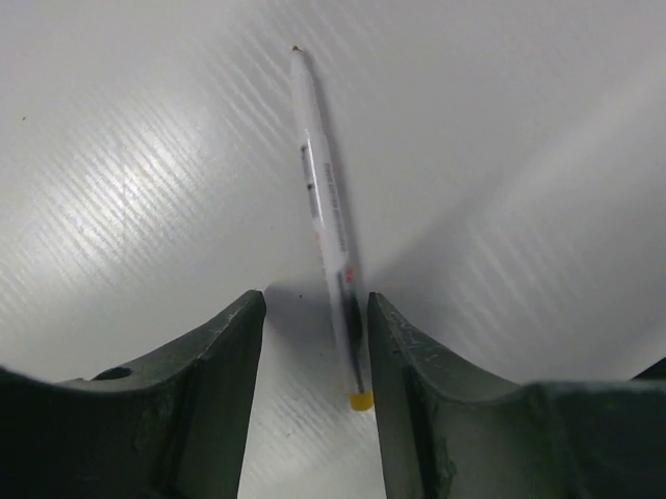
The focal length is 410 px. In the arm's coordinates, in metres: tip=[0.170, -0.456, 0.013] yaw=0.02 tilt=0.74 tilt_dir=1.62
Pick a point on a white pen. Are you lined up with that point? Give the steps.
White pen: at (331, 234)
Spot straight below the gripper: (335, 303)
Error right in the image ≈ -0.001 m
Error up in the image ≈ 0.025 m
Image right, in the arm's axes = (cos(yaw), sin(yaw)) = (cos(0.02), sin(0.02)) = (1.000, 0.020)
Image up, in the arm's axes = (-sin(yaw), cos(yaw)) = (-0.020, 1.000)
Move = error right · image right + error up · image up = -0.001 · (1.000, 0.020) + 0.025 · (-0.020, 1.000) = (-0.002, 0.025) m
Goal = tip + move = (0.170, -0.456) + (-0.002, 0.025) = (0.168, -0.431) m
Length of the move = √((-0.002)² + 0.025²) = 0.025 m
Lined up (within 0.02 m)? 0.025 ≥ 0.02, so no
